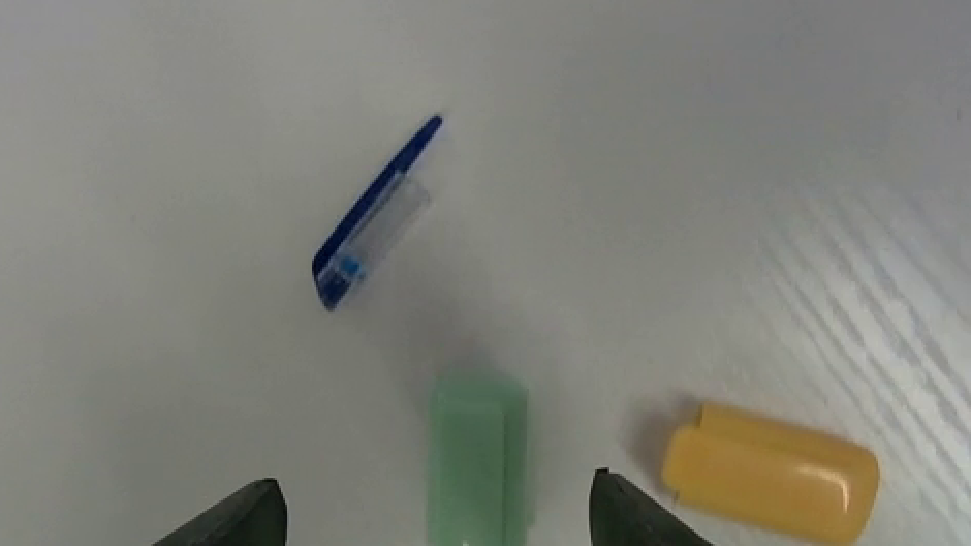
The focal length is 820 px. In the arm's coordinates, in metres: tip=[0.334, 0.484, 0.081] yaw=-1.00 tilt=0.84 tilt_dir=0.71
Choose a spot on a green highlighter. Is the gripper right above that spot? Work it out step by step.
Green highlighter: pixel (482, 406)
Where the gripper would land: (466, 466)
Error right in the image ≈ 0.004 m
Error up in the image ≈ 0.014 m
Image right, in the arm's axes = (cos(yaw), sin(yaw)) = (cos(-1.00), sin(-1.00)) = (0.540, -0.841)
Image up, in the arm's axes = (-sin(yaw), cos(yaw)) = (0.841, 0.540)
Move = error right · image right + error up · image up = 0.004 · (0.540, -0.841) + 0.014 · (0.841, 0.540) = (0.014, 0.004) m
New position = tip + move = (0.334, 0.484) + (0.014, 0.004) = (0.348, 0.488) m
Length of the move = √(0.014² + 0.004²) = 0.015 m
Lined up (within 0.02 m)? 0.015 < 0.02, so yes
